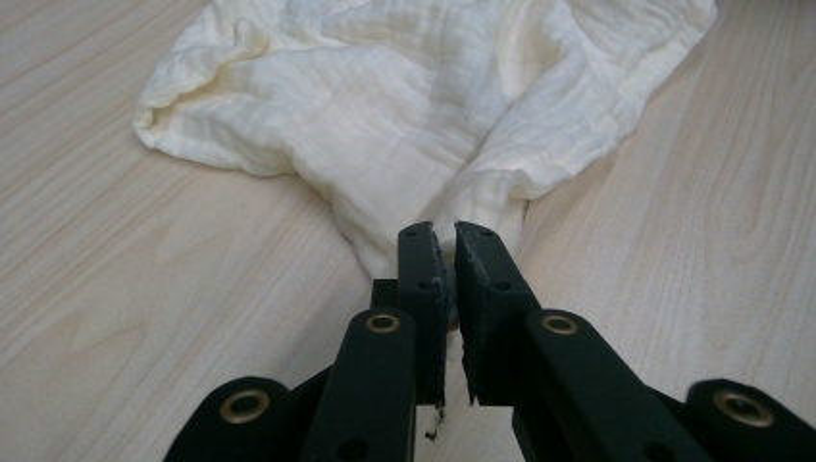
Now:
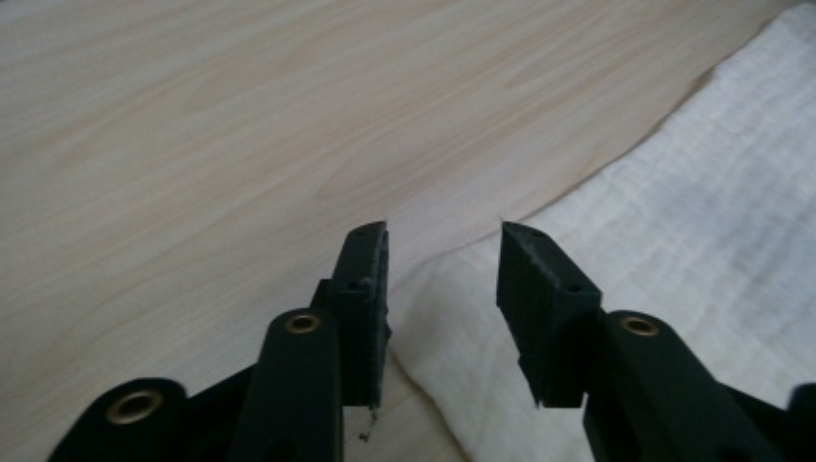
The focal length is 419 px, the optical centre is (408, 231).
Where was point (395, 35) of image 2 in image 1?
out of view
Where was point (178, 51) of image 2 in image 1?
out of view
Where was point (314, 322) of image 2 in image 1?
on the gripper
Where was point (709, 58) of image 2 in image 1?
out of view
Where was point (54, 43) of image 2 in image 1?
out of view
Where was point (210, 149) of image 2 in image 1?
out of view
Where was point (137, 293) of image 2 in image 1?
out of view
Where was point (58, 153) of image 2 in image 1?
out of view
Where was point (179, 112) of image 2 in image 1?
out of view
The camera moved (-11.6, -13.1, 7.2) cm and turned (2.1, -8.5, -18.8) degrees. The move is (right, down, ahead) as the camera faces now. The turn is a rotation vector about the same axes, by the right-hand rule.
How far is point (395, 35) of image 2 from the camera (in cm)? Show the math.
Match in image 1: out of view, so can't triangulate
Depth ≈ 20.3 cm
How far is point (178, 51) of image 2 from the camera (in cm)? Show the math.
Match in image 1: out of view, so can't triangulate
Depth ≈ 19.2 cm
